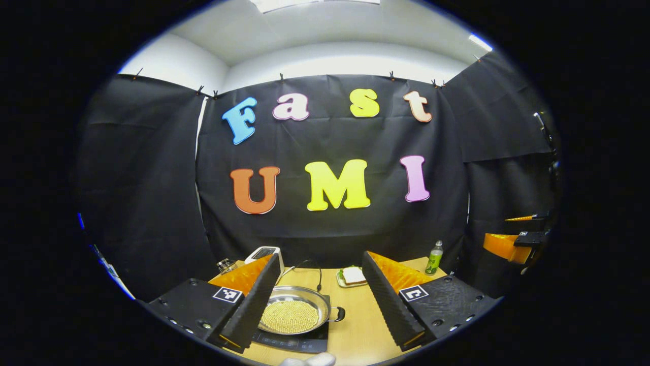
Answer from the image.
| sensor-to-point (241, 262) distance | 751 mm |
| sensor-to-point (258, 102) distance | 843 mm |
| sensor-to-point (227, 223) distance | 812 mm |
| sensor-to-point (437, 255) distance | 498 mm |
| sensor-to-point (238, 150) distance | 843 mm |
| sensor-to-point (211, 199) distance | 796 mm |
